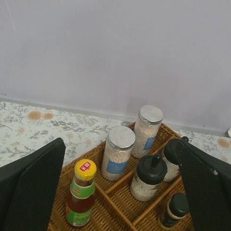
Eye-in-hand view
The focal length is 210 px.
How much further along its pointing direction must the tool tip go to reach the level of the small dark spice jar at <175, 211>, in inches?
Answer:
Ignoring sideways offset, the small dark spice jar at <175, 211> is ahead of the fingertips along the gripper's axis by 1.3 in.
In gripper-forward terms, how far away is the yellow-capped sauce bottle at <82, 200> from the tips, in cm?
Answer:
The axial distance from the jaws to the yellow-capped sauce bottle at <82, 200> is 3.4 cm.
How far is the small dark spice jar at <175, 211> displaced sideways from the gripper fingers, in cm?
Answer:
With respect to the gripper tips, the lateral displacement of the small dark spice jar at <175, 211> is 9.9 cm right.
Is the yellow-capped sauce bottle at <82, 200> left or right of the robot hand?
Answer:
The yellow-capped sauce bottle at <82, 200> is positioned to the gripper's left.
